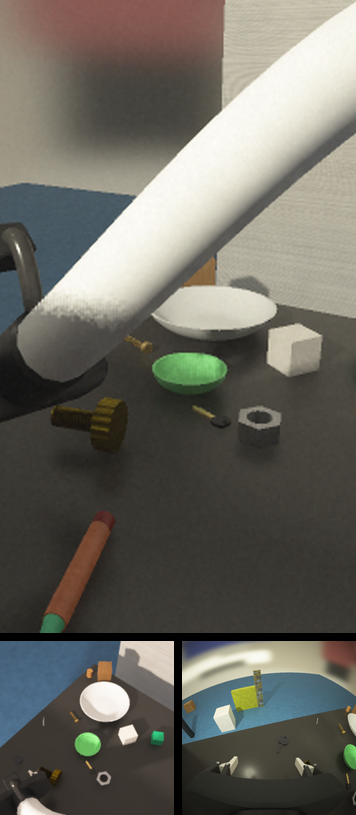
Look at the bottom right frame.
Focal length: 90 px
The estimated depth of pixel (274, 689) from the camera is 2284 mm.
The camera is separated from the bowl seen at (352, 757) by 170 mm.
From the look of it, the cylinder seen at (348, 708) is 312 mm from the camera.
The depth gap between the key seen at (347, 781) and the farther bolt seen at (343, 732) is 100 mm.
